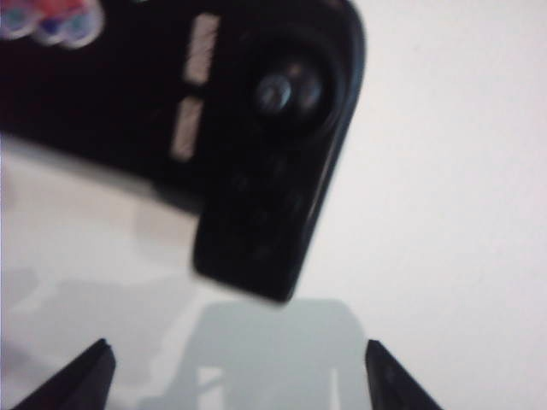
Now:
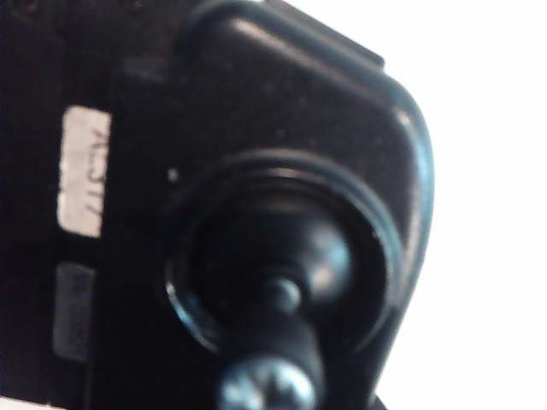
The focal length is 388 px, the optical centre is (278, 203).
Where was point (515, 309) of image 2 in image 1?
[448, 177]
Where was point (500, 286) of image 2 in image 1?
[437, 160]
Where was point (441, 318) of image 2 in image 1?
[399, 181]
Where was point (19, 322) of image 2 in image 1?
[158, 137]
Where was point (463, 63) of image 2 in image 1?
[411, 11]
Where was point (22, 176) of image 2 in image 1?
[172, 54]
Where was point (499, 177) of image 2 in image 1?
[435, 84]
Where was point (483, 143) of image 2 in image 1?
[424, 61]
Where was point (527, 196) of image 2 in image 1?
[453, 97]
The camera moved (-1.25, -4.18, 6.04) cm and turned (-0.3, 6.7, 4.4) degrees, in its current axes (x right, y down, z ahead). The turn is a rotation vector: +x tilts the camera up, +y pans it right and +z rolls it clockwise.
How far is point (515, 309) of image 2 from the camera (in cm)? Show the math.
Match in image 1: (448, 177)
Lens distortion: small
Without the rotation = (448, 177) rotated by (0.3, -6.7, -4.4) degrees = (394, 165)
Parallax in y = 165 - 309 = -144 px
Pixels from centre = 165 - 203 = -38 px
Depth = (focal length * move down - pixels from centre * move ahead) / parallax = (388 * (-4.18) - (-38) * 6.04) / (-144) = (-1621.84 - (-229.52)) / (-144) = -1392.32 / (-144) = 9.7 cm
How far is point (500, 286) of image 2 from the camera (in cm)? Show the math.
Match in image 1: (437, 160)
Lens distortion: small
Without the rotation = (437, 160) rotated by (0.3, -6.7, -4.4) degrees = (383, 150)
Parallax in y = 150 - 286 = -136 px
Pixels from centre = 150 - 203 = -53 px
Depth = (focal length * move down - pixels from centre * move ahead) / parallax = (388 * (-4.18) - (-53) * 6.04) / (-136) = (-1621.84 - (-320.12)) / (-136) = -1301.72 / (-136) = 9.6 cm
